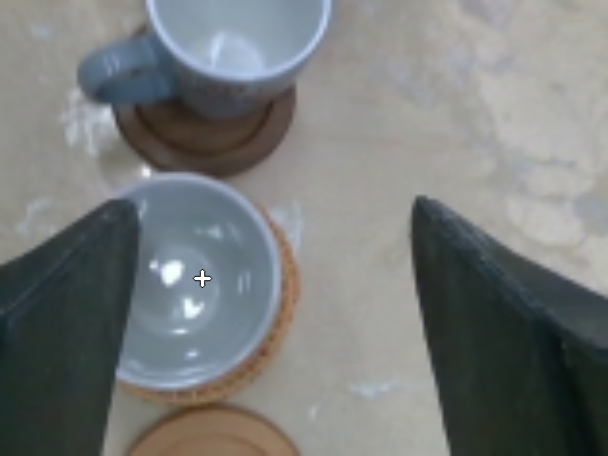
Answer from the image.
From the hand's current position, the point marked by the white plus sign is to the left.
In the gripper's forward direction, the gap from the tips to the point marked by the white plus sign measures 0.026 m.
